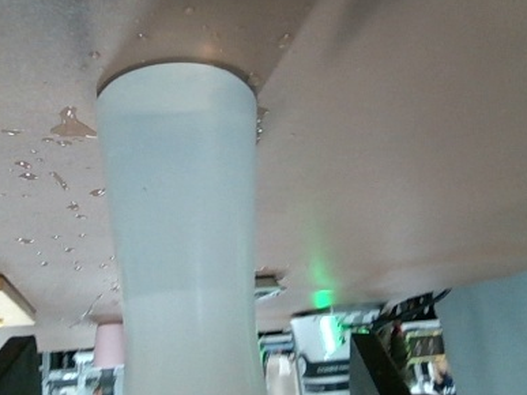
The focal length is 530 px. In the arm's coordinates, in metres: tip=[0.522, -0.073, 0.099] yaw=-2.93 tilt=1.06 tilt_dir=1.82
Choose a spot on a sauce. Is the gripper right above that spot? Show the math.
Sauce: pixel (180, 228)
Where the gripper would land: (181, 53)
Error right in the picture ≈ -0.004 m
Error up in the picture ≈ -0.013 m
Picture right, in the arm's axes = (cos(yaw), sin(yaw)) = (cos(-2.93), sin(-2.93)) = (-0.978, -0.210)
Picture up, in the arm's axes = (-sin(yaw), cos(yaw)) = (0.210, -0.978)
Move = error right × picture right + error up × picture up = -0.004 × (-0.978, -0.210) + (-0.013) × (0.210, -0.978) = (0.001, 0.014) m
New position = tip + move = (0.522, -0.073) + (0.001, 0.014) = (0.523, -0.059) m
Length of the move = √(0.001² + 0.014²) = 0.014 m
Lined up (within 0.02 m)? 0.014 < 0.02, so yes
